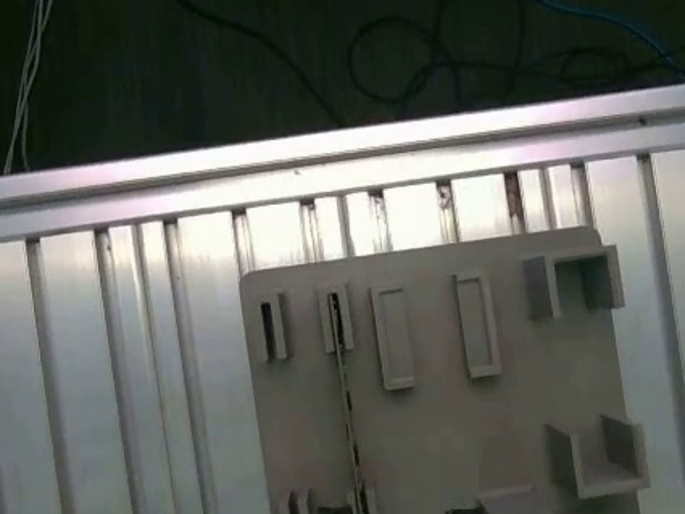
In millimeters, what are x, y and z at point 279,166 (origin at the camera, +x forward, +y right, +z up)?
(375, -36, 52)

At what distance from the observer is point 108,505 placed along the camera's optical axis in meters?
0.360

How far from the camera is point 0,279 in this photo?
37.1cm

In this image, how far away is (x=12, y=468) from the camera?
36.2 centimetres

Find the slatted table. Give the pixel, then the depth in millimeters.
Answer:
(57,379), 367 millimeters

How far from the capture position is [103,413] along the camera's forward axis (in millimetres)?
364

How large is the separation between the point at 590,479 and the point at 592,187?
16.5 cm

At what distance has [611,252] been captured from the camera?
1.054 feet

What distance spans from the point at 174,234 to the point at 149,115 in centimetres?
93.0

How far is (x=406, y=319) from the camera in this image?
1.146ft

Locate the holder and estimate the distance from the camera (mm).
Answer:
(444, 443), 351 mm

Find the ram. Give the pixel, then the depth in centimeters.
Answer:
[347, 411], 35.0 centimeters

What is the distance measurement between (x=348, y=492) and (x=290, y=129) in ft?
3.139

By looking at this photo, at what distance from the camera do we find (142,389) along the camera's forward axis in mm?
366

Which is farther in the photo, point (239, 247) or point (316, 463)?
point (239, 247)

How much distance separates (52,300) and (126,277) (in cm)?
4.4

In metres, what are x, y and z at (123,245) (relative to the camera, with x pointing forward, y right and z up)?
(0.372, -0.126, 0.006)

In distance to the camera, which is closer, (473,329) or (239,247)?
(473,329)

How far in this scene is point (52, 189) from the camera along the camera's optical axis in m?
0.370
